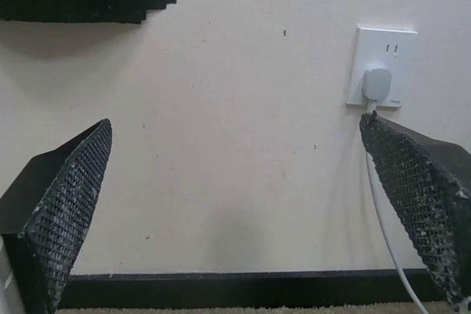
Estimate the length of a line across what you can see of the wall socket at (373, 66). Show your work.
Real span ≈ 8.7 cm
Edges: (353, 64), (410, 72)
Span in the image = √((410 - 353)² + (72 - 64)²) = 58 px
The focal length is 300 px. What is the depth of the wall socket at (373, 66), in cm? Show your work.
Distance from the camera = focal length × real span / span in the image = 300 × 8.7 / 58 = 45.0 cm
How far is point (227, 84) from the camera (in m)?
0.439
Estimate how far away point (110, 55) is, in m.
0.426
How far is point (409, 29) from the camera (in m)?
0.423
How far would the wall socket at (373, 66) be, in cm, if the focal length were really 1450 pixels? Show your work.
Distance from the camera = focal length × real span / span in the image = 1450 × 8.7 / 58 = 217.5 cm
